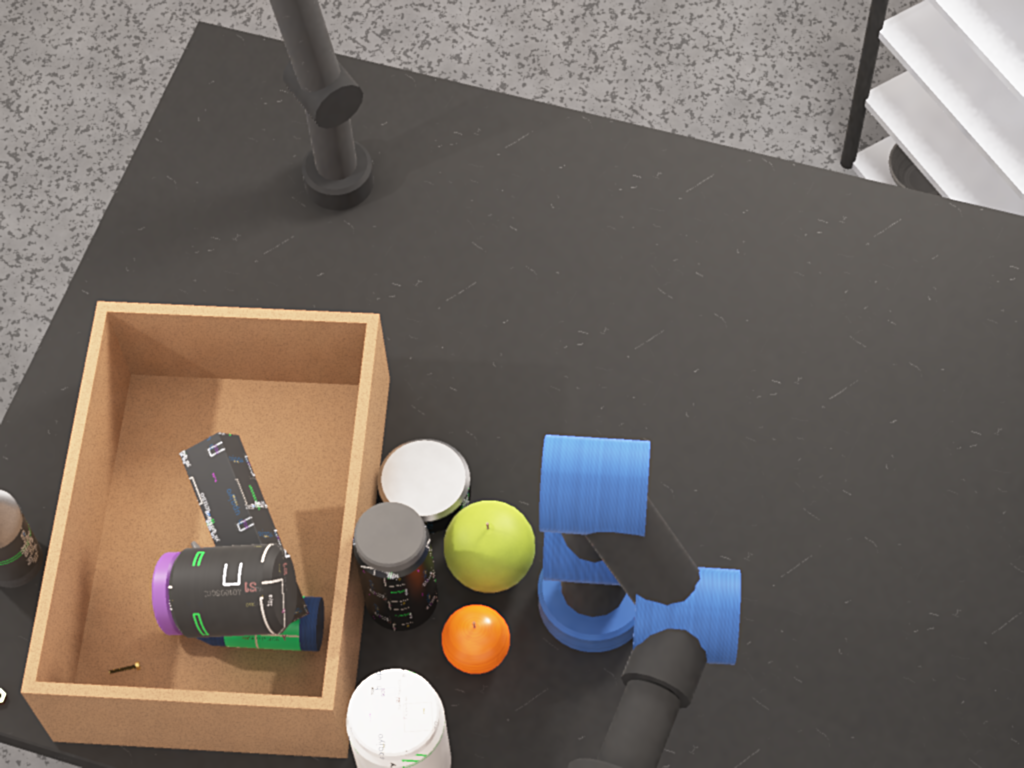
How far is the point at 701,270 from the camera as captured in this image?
6.606 feet

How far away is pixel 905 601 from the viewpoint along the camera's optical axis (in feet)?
6.02

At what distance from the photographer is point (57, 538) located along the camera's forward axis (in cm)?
175.6

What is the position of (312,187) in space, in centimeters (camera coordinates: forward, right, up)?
(203.7, -19.9, 19.6)

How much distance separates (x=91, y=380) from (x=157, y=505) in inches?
5.61

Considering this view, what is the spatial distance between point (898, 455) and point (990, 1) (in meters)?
0.73

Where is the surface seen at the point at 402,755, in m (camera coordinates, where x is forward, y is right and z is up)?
(1.648, -0.088, -0.300)

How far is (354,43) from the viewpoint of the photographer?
2941 mm

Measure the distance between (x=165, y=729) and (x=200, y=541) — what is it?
203 mm

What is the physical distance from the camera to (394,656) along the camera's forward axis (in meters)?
1.82

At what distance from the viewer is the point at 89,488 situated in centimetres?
183.6

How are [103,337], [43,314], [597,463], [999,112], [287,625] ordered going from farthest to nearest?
[43,314] → [999,112] → [103,337] → [287,625] → [597,463]

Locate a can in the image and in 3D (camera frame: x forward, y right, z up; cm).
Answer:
(426, 481), at (186.9, -7.8, -8.9)

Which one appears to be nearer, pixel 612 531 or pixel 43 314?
pixel 612 531

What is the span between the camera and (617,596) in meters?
1.78

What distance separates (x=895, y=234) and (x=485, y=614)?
58.7cm

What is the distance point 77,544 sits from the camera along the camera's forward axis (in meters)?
1.80

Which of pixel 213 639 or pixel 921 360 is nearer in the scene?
pixel 213 639
